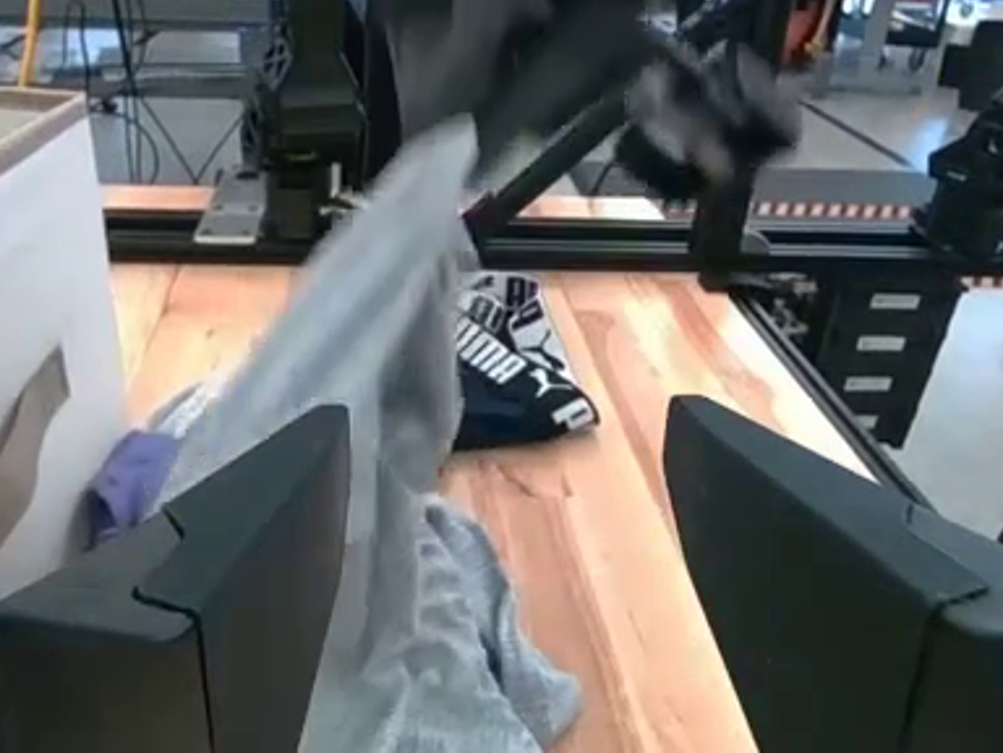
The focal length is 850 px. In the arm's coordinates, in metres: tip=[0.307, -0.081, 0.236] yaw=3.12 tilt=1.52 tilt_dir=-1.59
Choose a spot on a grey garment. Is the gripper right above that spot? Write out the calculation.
Grey garment: pixel (424, 179)
Going straight down, the gripper lands: below the picture
Error right in the picture ≈ -0.015 m
Error up in the picture ≈ 0.111 m
Picture right, in the arm's axes = (cos(yaw), sin(yaw)) = (cos(3.12), sin(3.12)) = (-1.000, 0.022)
Picture up, in the arm's axes = (-sin(yaw), cos(yaw)) = (-0.022, -1.000)
Move = error right × picture right + error up × picture up = -0.015 × (-1.000, 0.022) + 0.111 × (-0.022, -1.000) = (0.013, -0.111) m
Goal = tip + move = (0.307, -0.081) + (0.013, -0.111) = (0.320, -0.192) m
Distance to move = √(0.013² + (-0.111)²) = 0.112 m
Lined up (within 0.02 m)? 0.112 ≥ 0.02, so no
